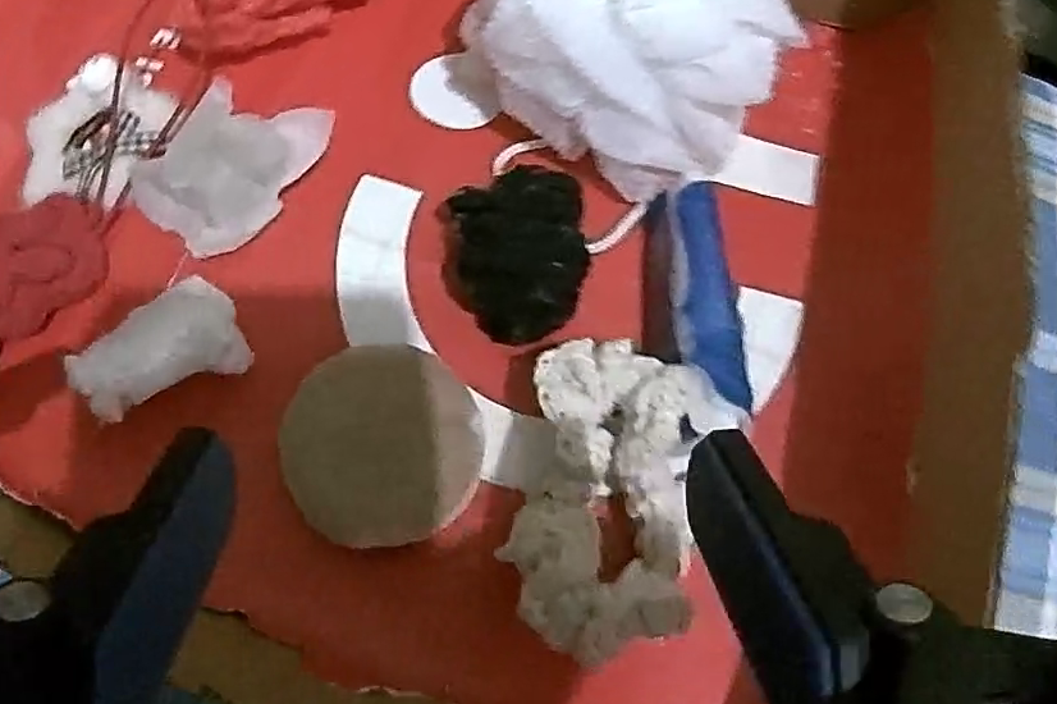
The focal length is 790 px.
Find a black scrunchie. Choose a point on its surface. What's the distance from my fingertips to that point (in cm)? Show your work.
Where the fingertips would meet: at (461, 454), depth ≈ 12.9 cm
Black scrunchie: at (515, 254), depth ≈ 19.8 cm
Forward = object depth − fingertip depth = 19.8 − 12.9 = 6.9 cm
Right of the fingertips ≈ 1.4 cm
Down from the fingertips ≈ -3.2 cm
Total distance = √(forward² + right² + down²) = √(6.9² + 1.4² + (-3.2)²) = 7.7 cm
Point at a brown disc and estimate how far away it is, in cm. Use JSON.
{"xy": [380, 465], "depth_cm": 19.2}
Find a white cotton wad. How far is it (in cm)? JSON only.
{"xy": [163, 362], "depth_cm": 19.4}
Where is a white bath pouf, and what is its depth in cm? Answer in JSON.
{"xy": [630, 23], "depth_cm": 20.2}
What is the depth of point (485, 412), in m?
0.206
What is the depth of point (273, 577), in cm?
18.3
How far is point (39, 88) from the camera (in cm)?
27.2
